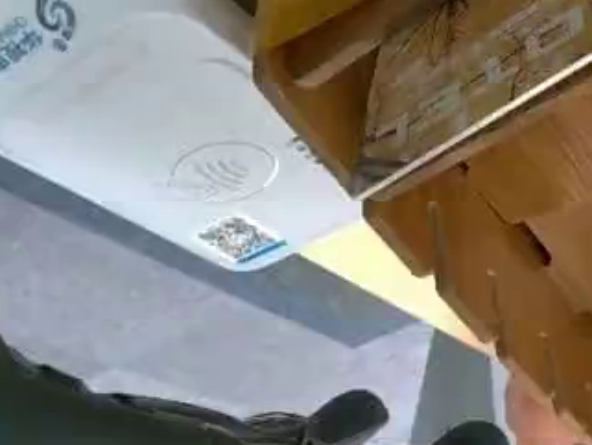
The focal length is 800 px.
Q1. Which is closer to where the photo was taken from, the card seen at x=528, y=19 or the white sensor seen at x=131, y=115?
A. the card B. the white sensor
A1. A

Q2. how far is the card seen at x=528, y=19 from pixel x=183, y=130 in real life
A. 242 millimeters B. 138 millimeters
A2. B

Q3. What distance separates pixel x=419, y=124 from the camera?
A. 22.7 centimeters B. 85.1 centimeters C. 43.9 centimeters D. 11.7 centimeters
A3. D

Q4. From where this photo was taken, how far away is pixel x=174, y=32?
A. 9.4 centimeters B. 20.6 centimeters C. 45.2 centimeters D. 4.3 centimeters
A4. B

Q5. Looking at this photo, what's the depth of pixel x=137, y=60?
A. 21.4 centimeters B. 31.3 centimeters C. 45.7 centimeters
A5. A

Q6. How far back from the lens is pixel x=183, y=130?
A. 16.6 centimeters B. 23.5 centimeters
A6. B

